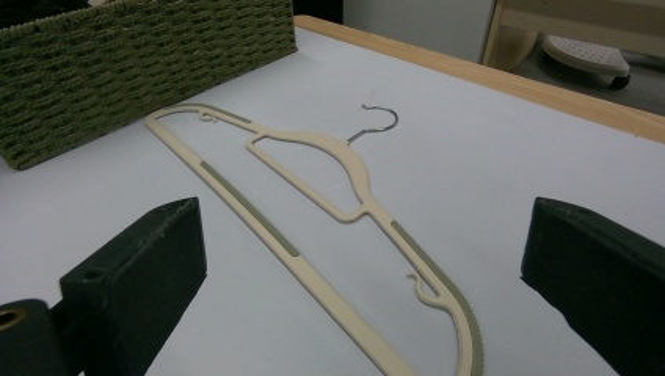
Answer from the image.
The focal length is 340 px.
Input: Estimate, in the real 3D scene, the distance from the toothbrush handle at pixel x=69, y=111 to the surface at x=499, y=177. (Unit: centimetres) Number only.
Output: Not found
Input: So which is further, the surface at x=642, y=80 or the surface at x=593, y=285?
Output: surface at x=642, y=80
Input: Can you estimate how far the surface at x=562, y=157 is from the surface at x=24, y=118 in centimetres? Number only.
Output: 50.7
